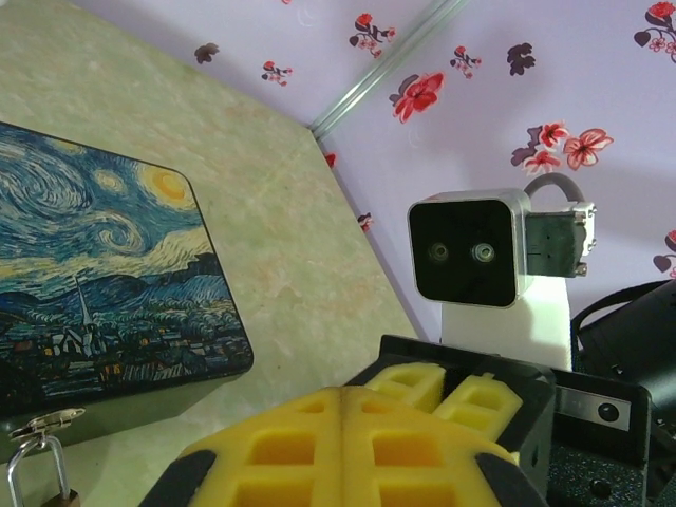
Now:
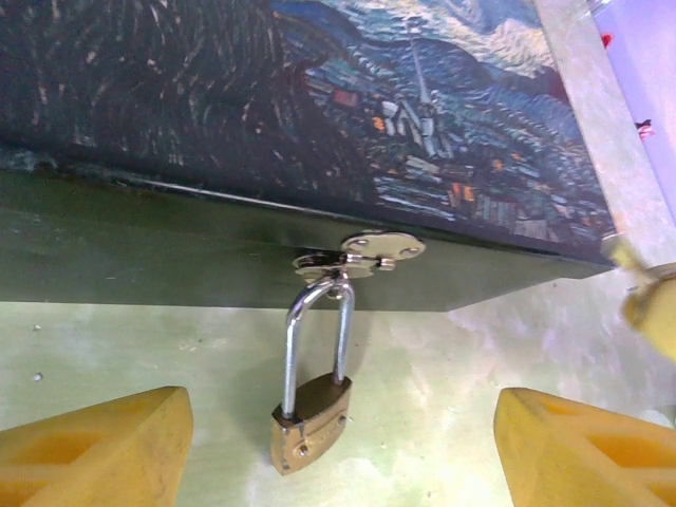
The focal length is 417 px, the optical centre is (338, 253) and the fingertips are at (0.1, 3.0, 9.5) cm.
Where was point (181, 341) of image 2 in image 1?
out of view
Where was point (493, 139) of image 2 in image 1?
[143, 326]
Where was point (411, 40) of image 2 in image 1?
[78, 287]
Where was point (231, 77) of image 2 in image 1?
out of view
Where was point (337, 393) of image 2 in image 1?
[67, 503]
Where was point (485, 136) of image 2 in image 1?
[136, 327]
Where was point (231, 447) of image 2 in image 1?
out of view
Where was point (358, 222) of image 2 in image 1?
[30, 414]
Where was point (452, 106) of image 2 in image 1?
[110, 317]
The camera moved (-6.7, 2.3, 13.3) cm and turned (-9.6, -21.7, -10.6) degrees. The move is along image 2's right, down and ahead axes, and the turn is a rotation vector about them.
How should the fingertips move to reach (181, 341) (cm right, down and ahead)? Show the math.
In image 1: out of view, so can't triangulate
Depth by eye ≈ 14.0 cm
Right of the camera = (x − centre x) × depth / focal length = (181 − 338) × 14.0 / 417 = -5.3 cm
Down from the camera = (y − centre y) × depth / focal length = (341 − 253) × 14.0 / 417 = 3.0 cm
From the fingertips = (right, down, depth) − fingertips = (-5.3, 3.0, 14.0) − (0.1, 3.0, 9.5) = (-5.4, 0.0, 4.5) cm
Would closing now pinch that exact spot? no
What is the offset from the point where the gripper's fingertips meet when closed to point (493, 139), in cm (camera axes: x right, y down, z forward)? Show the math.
In image 1: (143, 326)
Lens distortion: small
With the camera's turn undone = (143, 326) rotated by (9.6, 21.7, 10.6) degrees = (311, 232)
Shift in x = 311 − 493 = -182 px
Pixels from centre = 311 − 338 = -27 px
Depth = (focal length × move right − pixels from centre × move ahead) / shift = (417 × (-6.7) − (-27) × 13.3) / (-182) = (-2793.9 − (-359.1)) / (-182) = -2434.8 / (-182) = 13.4 cm
Right of the camera = (x − centre x) × depth / focal length = (493 − 338) × 13.4 / 417 = 5.0 cm
Down from the camera = (y − centre y) × depth / focal length = (139 − 253) × 13.4 / 417 = -3.7 cm
From the fingertips = (right, down, depth) − fingertips = (5.0, -3.7, 13.4) − (0.1, 3.0, 9.5) = (4.9, -6.7, 3.9) cm
Would closing now pinch that exact spot? no
